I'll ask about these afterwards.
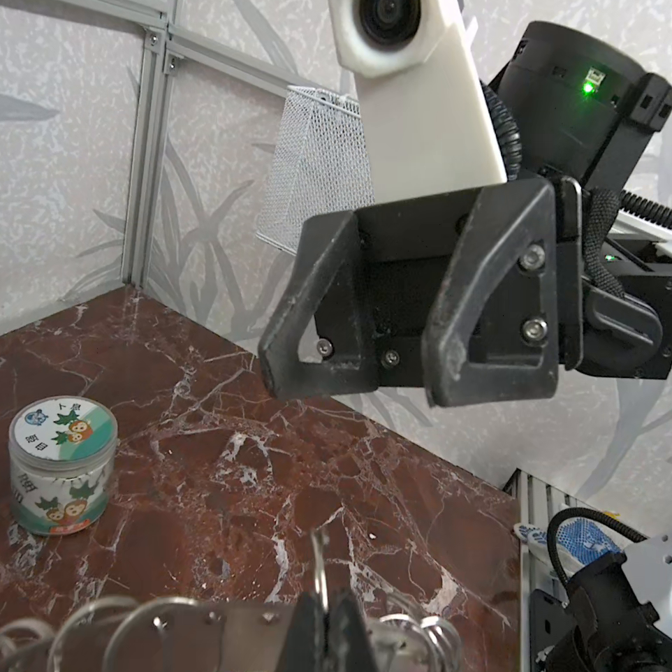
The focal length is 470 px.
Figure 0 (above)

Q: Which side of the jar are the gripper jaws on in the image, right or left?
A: right
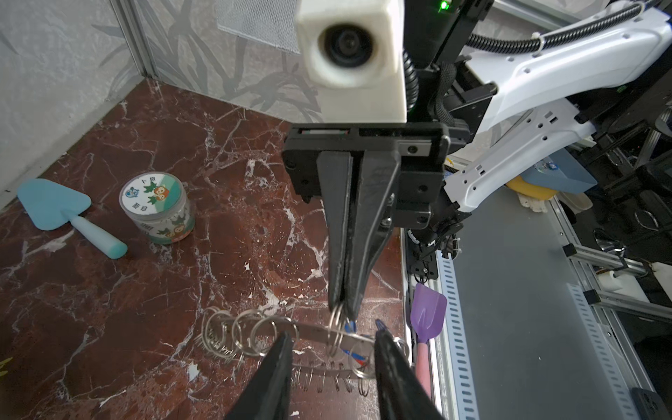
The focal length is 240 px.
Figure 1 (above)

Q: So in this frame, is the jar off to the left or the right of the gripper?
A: left
